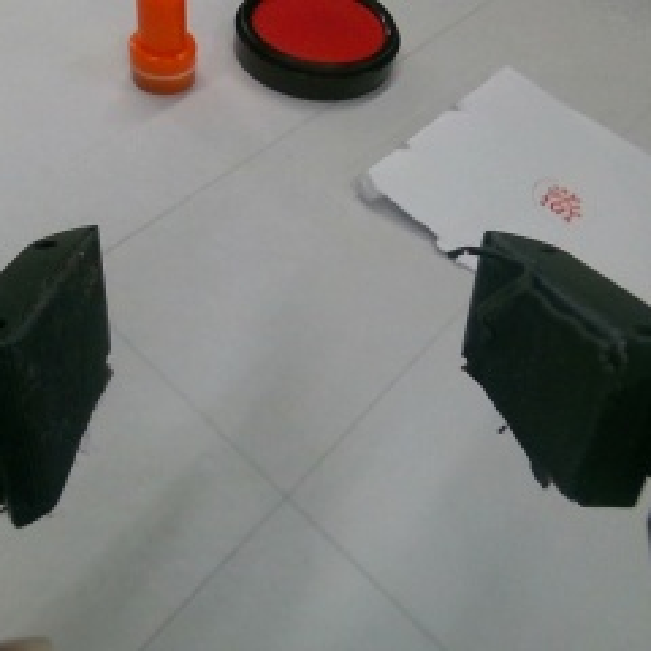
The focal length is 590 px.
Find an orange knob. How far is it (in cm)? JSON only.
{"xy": [164, 47], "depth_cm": 21.9}
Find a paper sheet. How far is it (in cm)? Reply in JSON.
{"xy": [514, 169], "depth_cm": 22.1}
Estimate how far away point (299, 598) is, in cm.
13.6
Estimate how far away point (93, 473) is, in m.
0.147
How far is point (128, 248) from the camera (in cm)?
18.6
